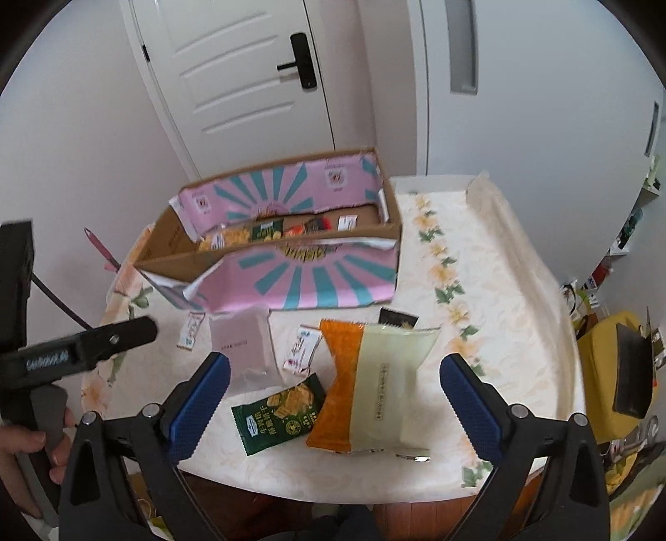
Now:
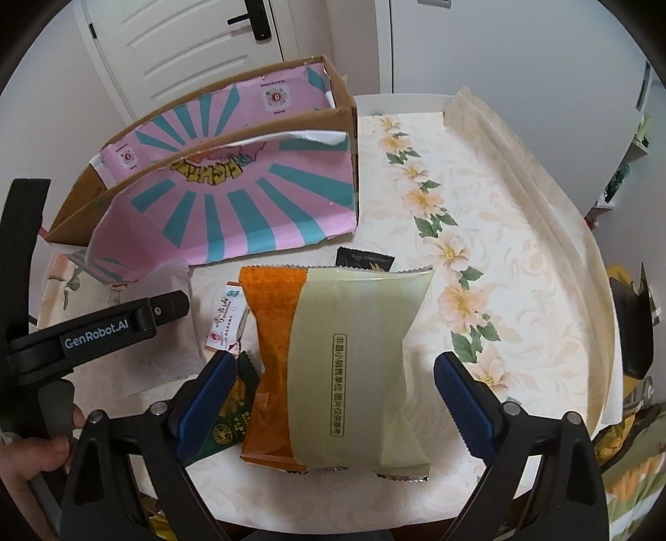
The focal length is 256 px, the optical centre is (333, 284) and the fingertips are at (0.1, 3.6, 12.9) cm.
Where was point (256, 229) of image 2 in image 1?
[325, 291]
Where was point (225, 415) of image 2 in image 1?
[297, 414]
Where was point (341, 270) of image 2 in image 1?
[385, 327]
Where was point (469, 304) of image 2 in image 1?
[466, 351]
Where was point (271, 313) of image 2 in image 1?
[344, 350]
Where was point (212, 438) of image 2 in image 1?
[283, 430]
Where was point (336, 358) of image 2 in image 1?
[381, 376]
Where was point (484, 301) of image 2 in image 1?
[477, 349]
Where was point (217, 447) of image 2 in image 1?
[287, 437]
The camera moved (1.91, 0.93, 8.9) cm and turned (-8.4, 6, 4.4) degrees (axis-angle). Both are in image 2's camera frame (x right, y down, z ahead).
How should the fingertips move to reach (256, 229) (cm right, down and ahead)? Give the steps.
Same point in image 1: (325, 291)
Lens distortion: too large to triangulate
Estimated depth ~ 17.9 cm
Right of the camera ~ -5.7 cm
Down from the camera ~ -4.0 cm
From the fingertips = (right, down, depth) - fingertips = (-5.7, -4.0, 17.9) - (0.1, 3.6, 12.9) = (-5.8, -7.6, 5.0) cm
Between the fingers? no
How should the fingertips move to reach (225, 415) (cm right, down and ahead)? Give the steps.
Same point in image 1: (297, 414)
Lens distortion: too large to triangulate
Estimated depth ~ 13.3 cm
Right of the camera ~ -6.6 cm
Down from the camera ~ 8.1 cm
From the fingertips = (right, down, depth) - fingertips = (-6.6, 8.1, 13.3) - (0.1, 3.6, 12.9) = (-6.7, 4.5, 0.4) cm
Between the fingers? no
